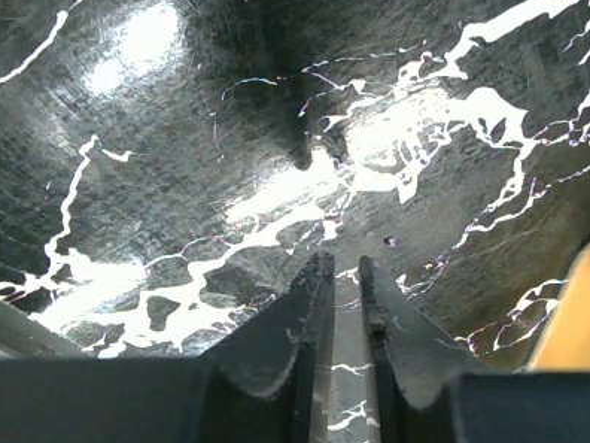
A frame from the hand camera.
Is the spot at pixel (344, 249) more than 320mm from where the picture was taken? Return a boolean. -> False
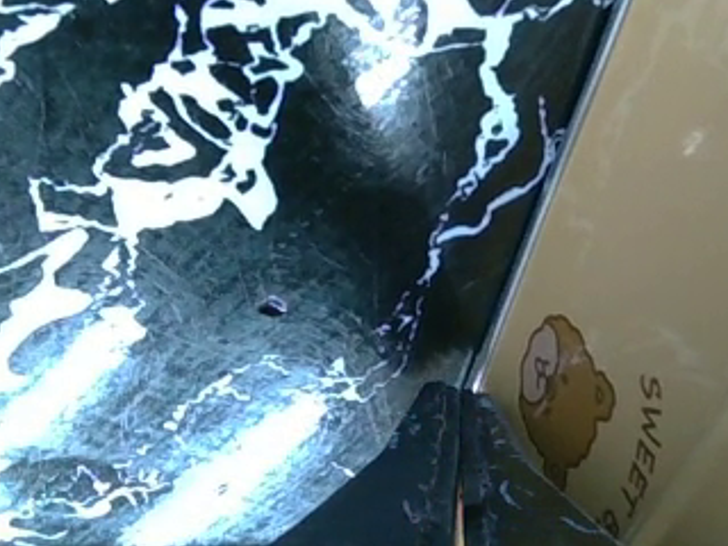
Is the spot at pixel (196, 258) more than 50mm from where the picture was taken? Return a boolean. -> True
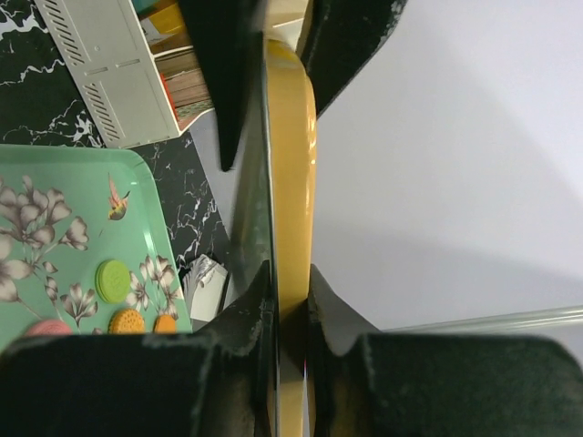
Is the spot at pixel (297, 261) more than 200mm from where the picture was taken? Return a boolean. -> False
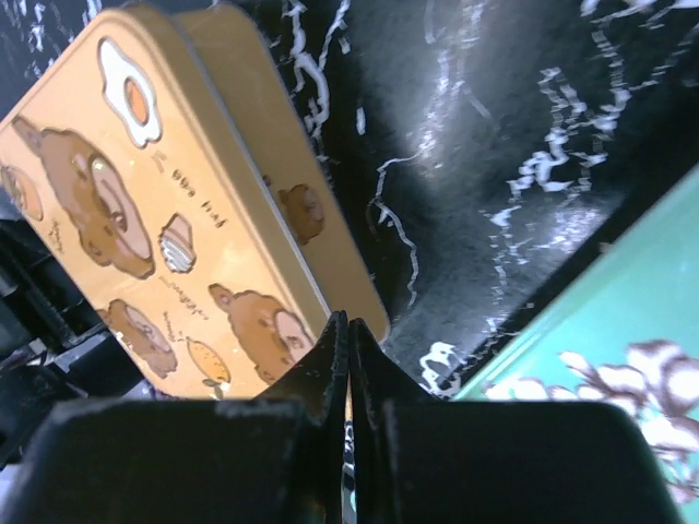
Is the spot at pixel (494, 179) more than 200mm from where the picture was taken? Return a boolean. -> False
